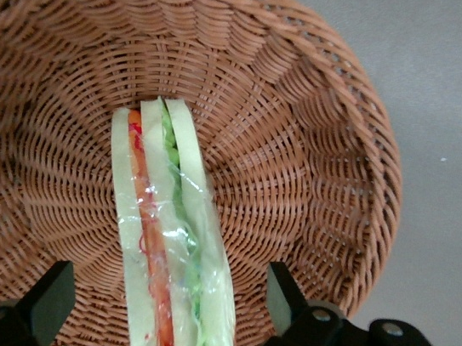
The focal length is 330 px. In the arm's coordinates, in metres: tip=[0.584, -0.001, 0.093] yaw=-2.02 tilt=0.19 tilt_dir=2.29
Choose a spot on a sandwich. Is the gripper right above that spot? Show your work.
Sandwich: at (165, 241)
Going straight down, the gripper lands at: (173, 266)
Gap right in the picture ≈ -0.004 m
Gap up in the picture ≈ 0.010 m
Picture right, in the arm's axes = (cos(yaw), sin(yaw)) = (cos(-2.02), sin(-2.02)) = (-0.434, -0.901)
Picture up, in the arm's axes = (-sin(yaw), cos(yaw)) = (0.901, -0.434)
Move = gap right × picture right + gap up × picture up = -0.004 × (-0.434, -0.901) + 0.010 × (0.901, -0.434) = (0.011, -0.001) m
Goal = tip + move = (0.584, -0.001) + (0.011, -0.001) = (0.595, -0.002) m
Distance to move = √(0.011² + (-0.001)²) = 0.011 m
Lined up (within 0.02 m)? 0.011 < 0.02, so yes
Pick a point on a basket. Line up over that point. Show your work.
Basket: at (298, 121)
Going straight down, the gripper lands at: (173, 266)
Gap right in the picture ≈ 0.074 m
Gap up in the picture ≈ 0.054 m
Picture right, in the arm's axes = (cos(yaw), sin(yaw)) = (cos(-2.02), sin(-2.02)) = (-0.434, -0.901)
Picture up, in the arm's axes = (-sin(yaw), cos(yaw)) = (0.901, -0.434)
Move = gap right × picture right + gap up × picture up = 0.074 × (-0.434, -0.901) + 0.054 × (0.901, -0.434) = (0.017, -0.090) m
Goal = tip + move = (0.584, -0.001) + (0.017, -0.090) = (0.601, -0.091) m
Distance to move = √(0.017² + (-0.090)²) = 0.092 m
Lined up before the move (within 0.02 m)? 0.092 ≥ 0.02, so no
